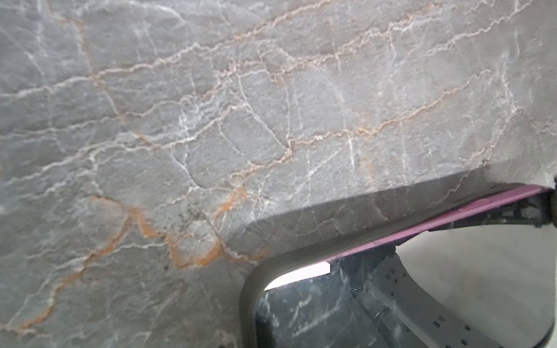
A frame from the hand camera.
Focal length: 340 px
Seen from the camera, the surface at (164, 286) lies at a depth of 9.8 cm.
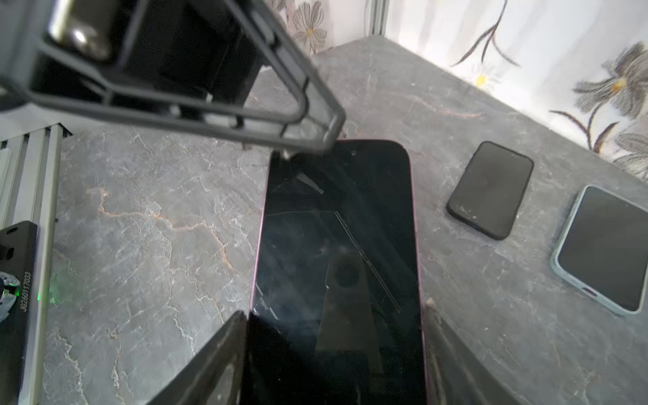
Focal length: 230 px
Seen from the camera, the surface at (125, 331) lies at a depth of 22.9 cm.
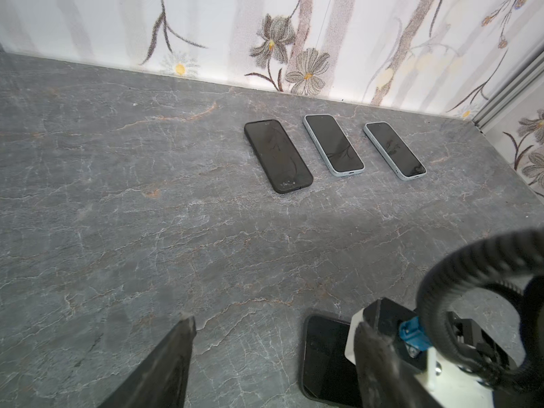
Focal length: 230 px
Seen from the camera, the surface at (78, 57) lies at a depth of 44.2 cm.
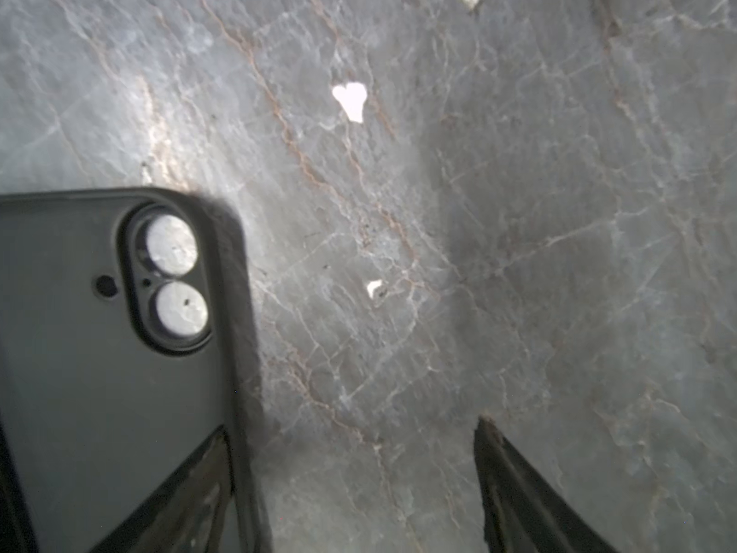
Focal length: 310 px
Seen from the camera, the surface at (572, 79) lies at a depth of 8.9 cm.
